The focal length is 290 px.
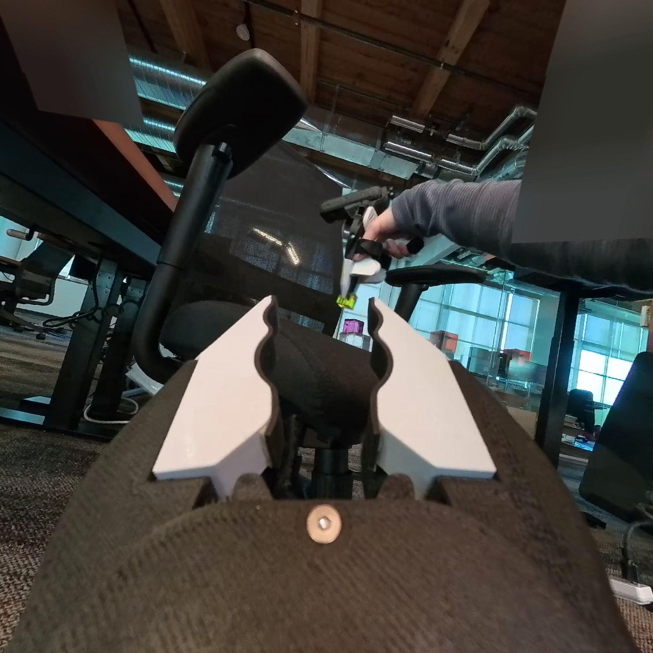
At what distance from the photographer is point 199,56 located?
3126 mm

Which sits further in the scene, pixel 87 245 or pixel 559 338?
pixel 559 338

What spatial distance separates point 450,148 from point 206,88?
3.761m

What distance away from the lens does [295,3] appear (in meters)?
2.601

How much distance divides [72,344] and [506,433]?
1.274 meters

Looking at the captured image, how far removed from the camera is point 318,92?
334.4cm

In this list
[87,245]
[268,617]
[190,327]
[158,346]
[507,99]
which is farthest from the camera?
[507,99]

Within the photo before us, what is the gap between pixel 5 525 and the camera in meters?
0.537

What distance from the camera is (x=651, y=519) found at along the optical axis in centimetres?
50.9

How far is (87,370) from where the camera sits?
3.182 feet

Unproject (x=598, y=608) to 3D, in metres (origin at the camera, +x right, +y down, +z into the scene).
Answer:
(0.042, 0.044, 0.044)

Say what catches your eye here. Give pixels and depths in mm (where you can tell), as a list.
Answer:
- white power strip (632, 593): 509 mm
- grey sleeve (455, 213): 365 mm
- table leg (554, 376): 1212 mm
- yellow cube (346, 301): 481 mm
- purple cube (352, 325)
- black office chair (318, 376): 204 mm

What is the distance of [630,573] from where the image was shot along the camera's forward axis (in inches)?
20.94

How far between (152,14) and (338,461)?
15.001 feet

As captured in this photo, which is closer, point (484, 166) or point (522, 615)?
point (522, 615)

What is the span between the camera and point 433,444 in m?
0.067

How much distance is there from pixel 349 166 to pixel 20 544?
14.101 ft

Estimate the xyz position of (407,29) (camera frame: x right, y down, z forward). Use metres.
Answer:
(0.732, -2.669, 2.612)
